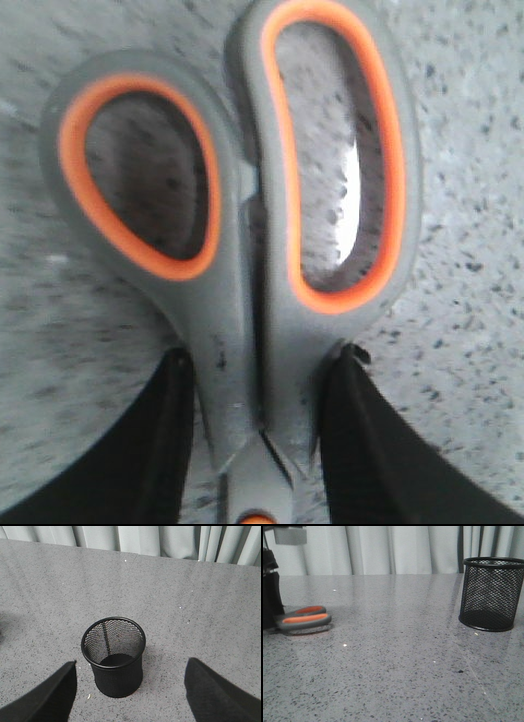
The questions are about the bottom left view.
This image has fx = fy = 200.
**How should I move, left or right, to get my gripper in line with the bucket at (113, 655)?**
left

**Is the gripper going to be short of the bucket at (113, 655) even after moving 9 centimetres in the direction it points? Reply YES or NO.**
YES

